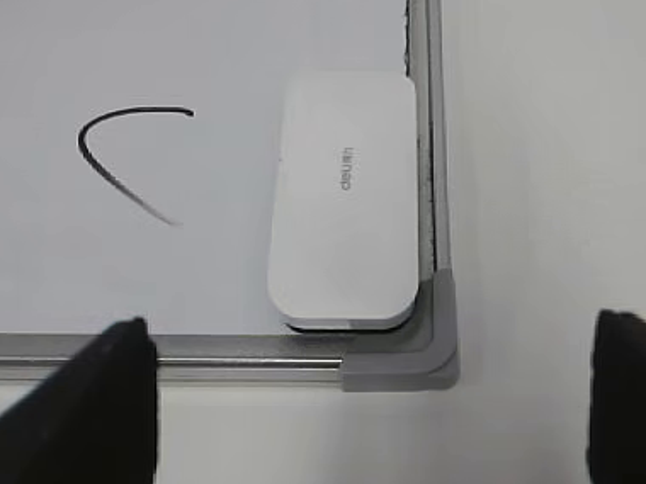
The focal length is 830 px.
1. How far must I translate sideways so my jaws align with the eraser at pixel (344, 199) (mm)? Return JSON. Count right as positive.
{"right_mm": -7}
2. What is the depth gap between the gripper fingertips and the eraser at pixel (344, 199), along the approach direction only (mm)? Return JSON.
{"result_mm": 222}
